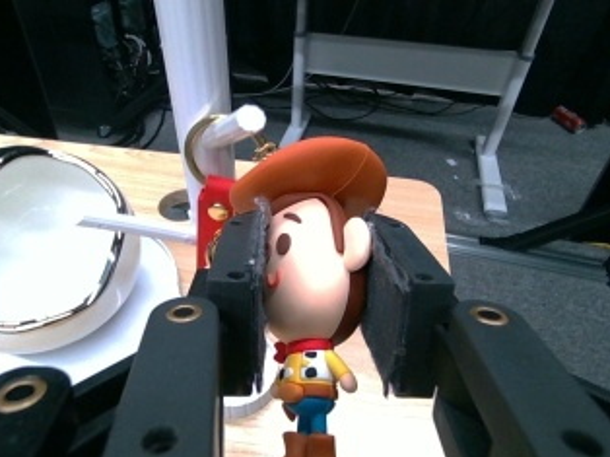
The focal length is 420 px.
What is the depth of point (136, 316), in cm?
30.5
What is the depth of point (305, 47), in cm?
145.4
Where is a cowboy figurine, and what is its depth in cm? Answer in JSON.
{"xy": [319, 179], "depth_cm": 10.5}
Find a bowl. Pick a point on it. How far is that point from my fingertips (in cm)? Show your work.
Where the fingertips would meet: at (310, 257), depth ≈ 11.2 cm
Bowl: at (18, 277), depth ≈ 30.4 cm
Forward = object depth - fingertip depth = 30.4 - 11.2 = 19.2 cm
Right of the fingertips ≈ -19.6 cm
Down from the fingertips ≈ 2.5 cm
Straight-line distance = √(forward² + right² + down²) = √(19.2² + (-19.6)² + 2.5²) = 27.6 cm
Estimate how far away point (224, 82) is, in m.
0.138
